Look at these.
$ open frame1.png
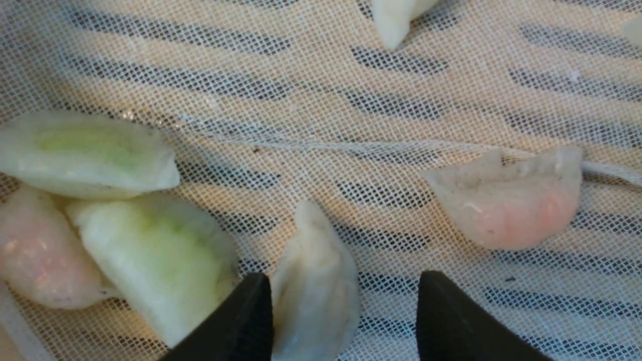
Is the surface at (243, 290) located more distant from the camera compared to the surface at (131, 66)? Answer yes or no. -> No
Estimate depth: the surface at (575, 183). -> About 13.1cm.
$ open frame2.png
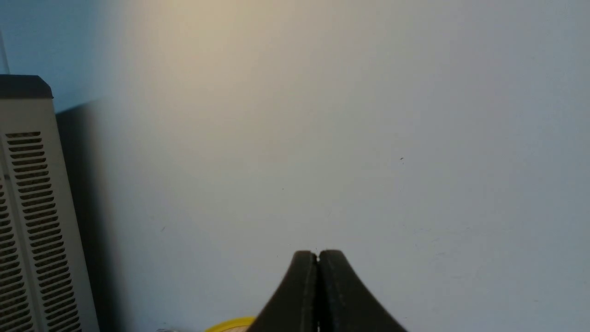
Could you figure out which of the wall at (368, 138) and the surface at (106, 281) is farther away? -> The surface at (106, 281), by depth.
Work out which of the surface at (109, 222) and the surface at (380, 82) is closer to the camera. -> The surface at (380, 82), it seems.
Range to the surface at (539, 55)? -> 55.9cm or so.
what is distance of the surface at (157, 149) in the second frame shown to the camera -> Its depth is about 103.8cm.
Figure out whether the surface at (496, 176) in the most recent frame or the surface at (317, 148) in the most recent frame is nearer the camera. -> Closer: the surface at (496, 176) in the most recent frame
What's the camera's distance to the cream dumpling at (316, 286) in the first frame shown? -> Approximately 12.2cm.
